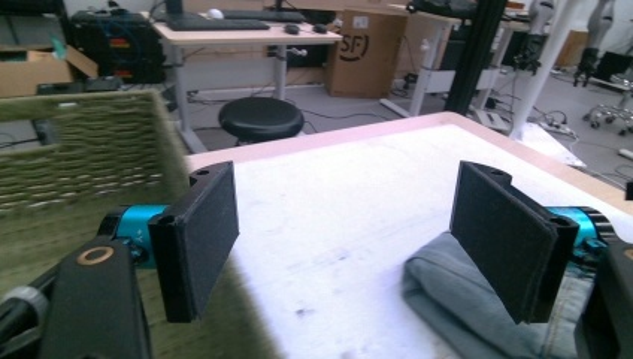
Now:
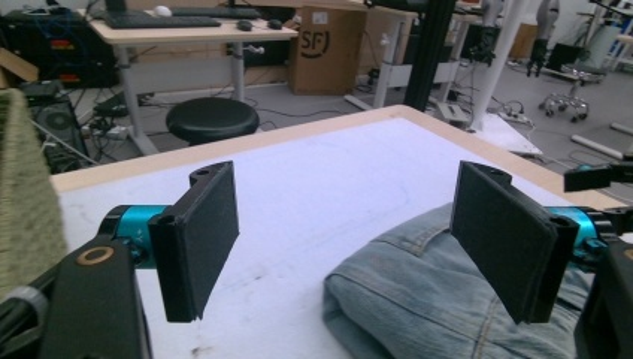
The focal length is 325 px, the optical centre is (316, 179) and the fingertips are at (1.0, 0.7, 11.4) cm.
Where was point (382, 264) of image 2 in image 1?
[458, 251]
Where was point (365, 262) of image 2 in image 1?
[443, 249]
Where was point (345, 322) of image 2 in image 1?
[424, 299]
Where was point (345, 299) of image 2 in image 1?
[428, 279]
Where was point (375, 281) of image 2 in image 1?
[455, 265]
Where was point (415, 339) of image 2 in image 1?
[494, 312]
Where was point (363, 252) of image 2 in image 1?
[439, 240]
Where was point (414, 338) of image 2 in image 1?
[493, 312]
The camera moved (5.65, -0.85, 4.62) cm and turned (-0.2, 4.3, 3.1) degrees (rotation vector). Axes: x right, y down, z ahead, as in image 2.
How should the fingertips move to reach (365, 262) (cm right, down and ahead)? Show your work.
In image 1: (443, 249)
Lens distortion: small
With the camera's turn undone = (443, 249) rotated by (0.2, -4.3, -3.1) degrees = (419, 240)
Shift in x = 419 - 365 = 54 px
Pixels from centre = 419 - 316 = 103 px
Depth = (focal length * move right - pixels from centre * move ahead) / shift = (325 * 5.65 - 103 * 4.62) / 54 = (1836.25 - 475.86) / 54 = 1360.39 / 54 = 25.2 cm
Right of the camera = (x - centre x) * depth / focal length = (365 - 316) * 25.2 / 325 = 3.8 cm
Down from the camera = (y - centre y) * depth / focal length = (262 - 179) * 25.2 / 325 = 6.4 cm
Offset = (right, down, depth) - fingertips = (3.8, 6.4, 25.2) - (1.0, 0.7, 11.4) = (2.8, 5.7, 13.8) cm
If I closed now, would that point be between the fingertips? no
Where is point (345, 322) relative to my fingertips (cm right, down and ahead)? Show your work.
In image 1: (424, 299)
Lens distortion: small
With the camera's turn undone = (424, 299) rotated by (0.2, -4.3, -3.1) degrees = (404, 290)
Shift in x = 404 - 345 = 59 px
Pixels from centre = 404 - 316 = 88 px
Depth = (focal length * move right - pixels from centre * move ahead) / shift = (325 * 5.65 - 88 * 4.62) / 59 = (1836.25 - 406.56) / 59 = 1429.69 / 59 = 24.2 cm
Right of the camera = (x - centre x) * depth / focal length = (345 - 316) * 24.2 / 325 = 2.2 cm
Down from the camera = (y - centre y) * depth / focal length = (322 - 179) * 24.2 / 325 = 10.6 cm
Offset = (right, down, depth) - fingertips = (2.2, 10.6, 24.2) - (1.0, 0.7, 11.4) = (1.2, 9.9, 12.8) cm
If I closed now, would that point be between the fingertips? no
